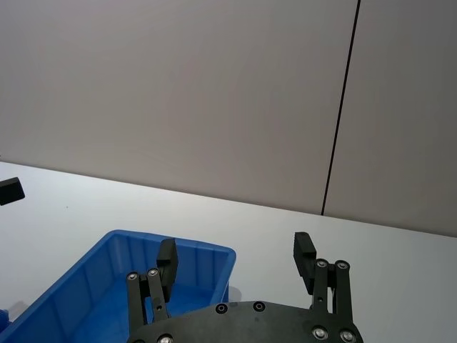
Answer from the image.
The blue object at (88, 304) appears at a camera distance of 33.5 centimetres.
